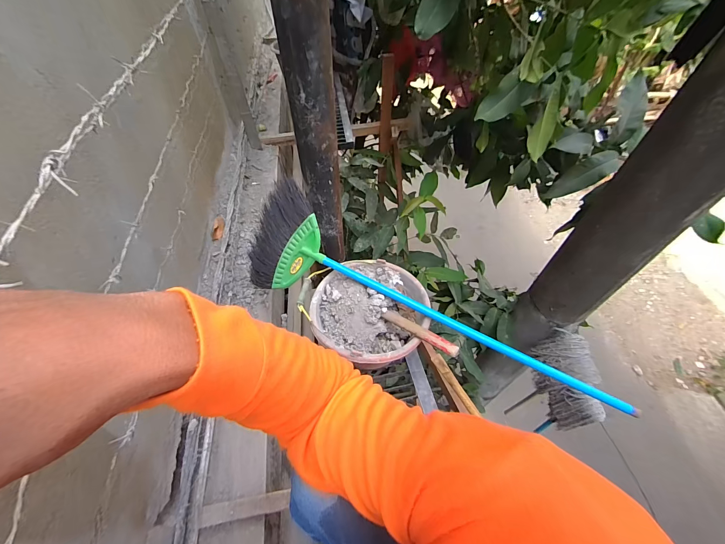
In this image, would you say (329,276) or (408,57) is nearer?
(329,276)

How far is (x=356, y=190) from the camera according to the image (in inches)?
67.92

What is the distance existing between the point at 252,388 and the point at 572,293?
1.28 m

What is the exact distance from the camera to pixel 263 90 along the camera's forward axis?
1.95 meters

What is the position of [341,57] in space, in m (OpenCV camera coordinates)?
(-0.124, -1.277, 1.821)

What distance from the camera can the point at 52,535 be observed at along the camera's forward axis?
15.52 inches

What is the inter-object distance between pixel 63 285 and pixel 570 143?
1.54 m

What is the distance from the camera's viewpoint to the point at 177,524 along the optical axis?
63.9 centimetres

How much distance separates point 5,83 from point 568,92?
1.48 m

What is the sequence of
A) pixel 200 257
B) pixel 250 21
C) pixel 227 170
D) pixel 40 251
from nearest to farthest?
pixel 40 251, pixel 200 257, pixel 227 170, pixel 250 21

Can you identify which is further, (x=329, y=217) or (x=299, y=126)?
(x=329, y=217)

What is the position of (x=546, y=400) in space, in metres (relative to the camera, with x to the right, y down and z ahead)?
(0.823, 0.574, 1.370)

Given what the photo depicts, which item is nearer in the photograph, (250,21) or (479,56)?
(479,56)

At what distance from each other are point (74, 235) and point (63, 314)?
0.49 meters

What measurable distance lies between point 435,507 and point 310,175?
835 millimetres

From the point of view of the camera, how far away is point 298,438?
305 millimetres

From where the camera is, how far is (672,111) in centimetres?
74.0

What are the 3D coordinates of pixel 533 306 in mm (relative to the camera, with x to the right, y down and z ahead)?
(745, 149, 1331)

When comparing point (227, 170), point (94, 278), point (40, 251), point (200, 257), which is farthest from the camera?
point (227, 170)

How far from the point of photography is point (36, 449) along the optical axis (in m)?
0.12

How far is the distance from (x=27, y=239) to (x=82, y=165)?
0.18m

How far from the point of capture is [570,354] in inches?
48.44

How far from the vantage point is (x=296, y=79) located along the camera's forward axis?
2.220 ft
